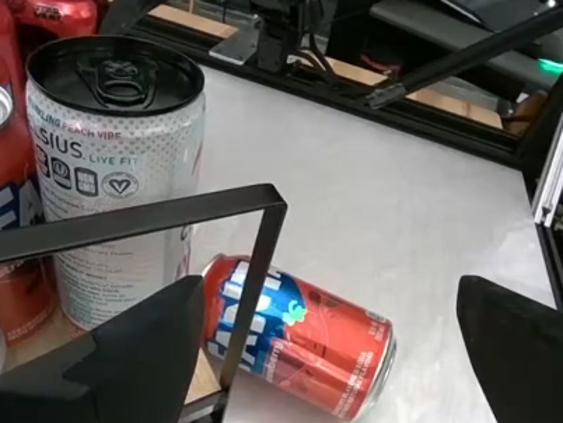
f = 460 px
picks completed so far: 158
> How far must the end effector move forward until its tips are level with the fallen can at (297,335)?
The fallen can at (297,335): 119mm.
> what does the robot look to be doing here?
It seems to be reaching to pick up a red can lying on the white surface.
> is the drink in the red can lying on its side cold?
Can't tell its temperature from a photo.
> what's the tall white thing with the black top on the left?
a Celsius drink can
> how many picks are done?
158 picks
